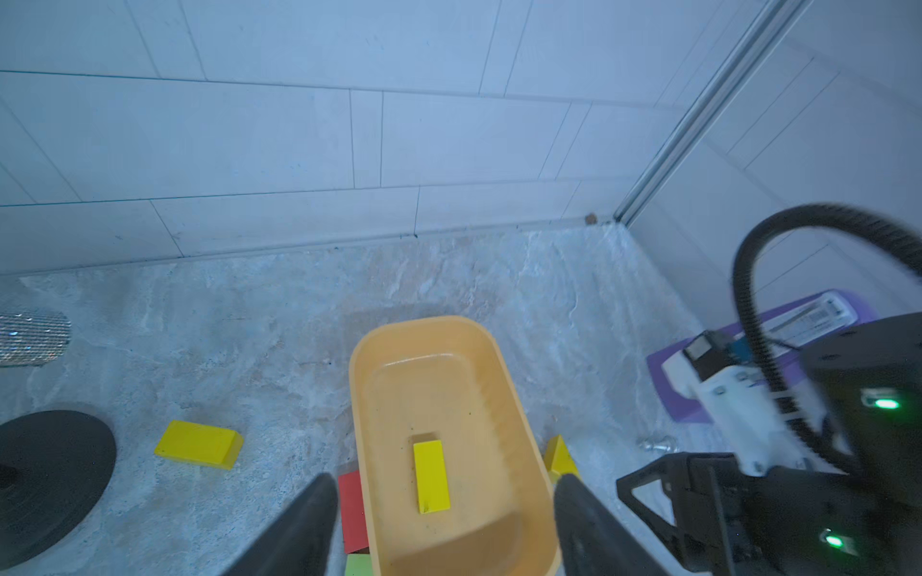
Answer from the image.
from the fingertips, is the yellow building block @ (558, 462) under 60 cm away yes
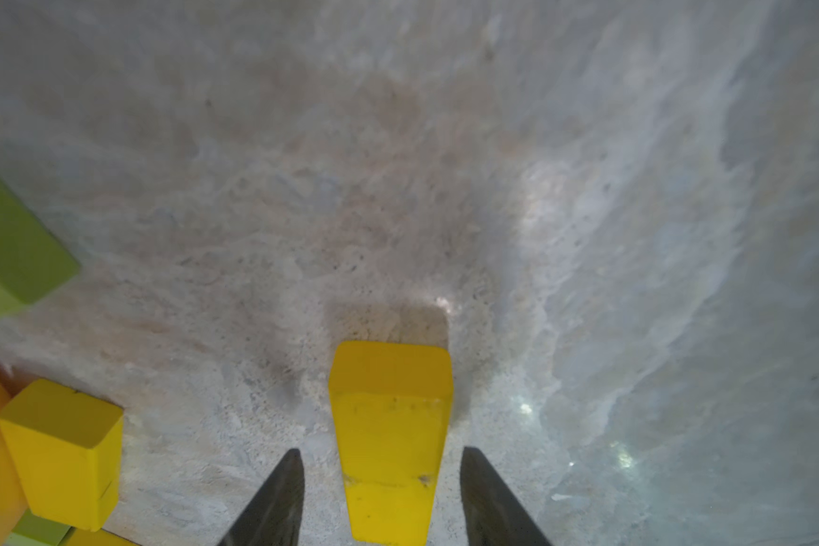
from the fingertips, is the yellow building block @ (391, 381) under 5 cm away yes
